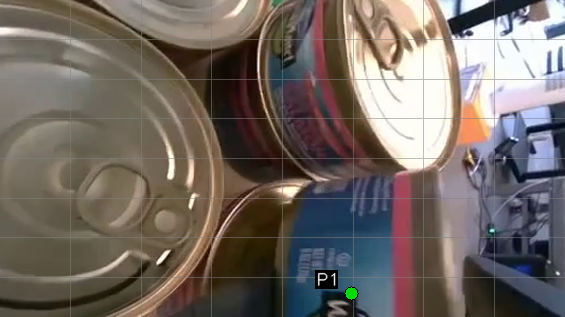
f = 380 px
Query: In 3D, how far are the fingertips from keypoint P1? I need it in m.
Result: 0.024 meters
